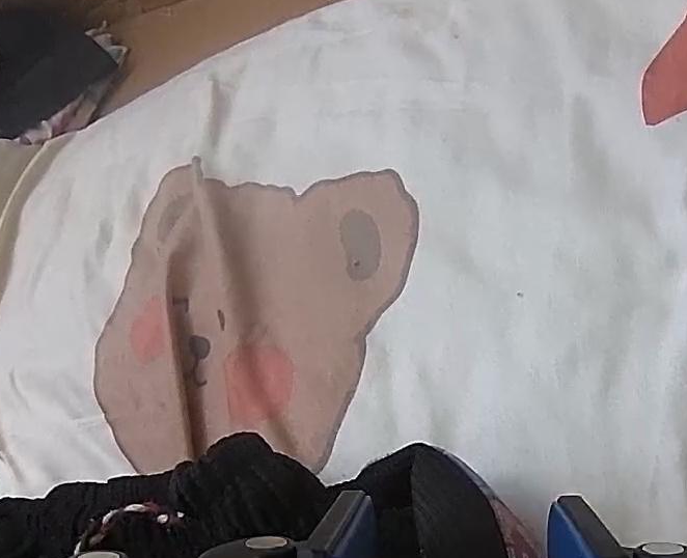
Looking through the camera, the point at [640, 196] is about 25 cm away.
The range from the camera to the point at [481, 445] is 24 cm.
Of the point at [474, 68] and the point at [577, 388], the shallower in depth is the point at [577, 388].
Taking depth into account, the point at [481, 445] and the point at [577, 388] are 4 cm apart.
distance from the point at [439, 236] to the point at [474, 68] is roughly 9 cm
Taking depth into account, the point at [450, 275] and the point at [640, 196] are 7 cm apart.
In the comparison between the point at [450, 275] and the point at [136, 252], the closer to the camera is the point at [450, 275].
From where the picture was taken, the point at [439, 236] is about 29 cm away.
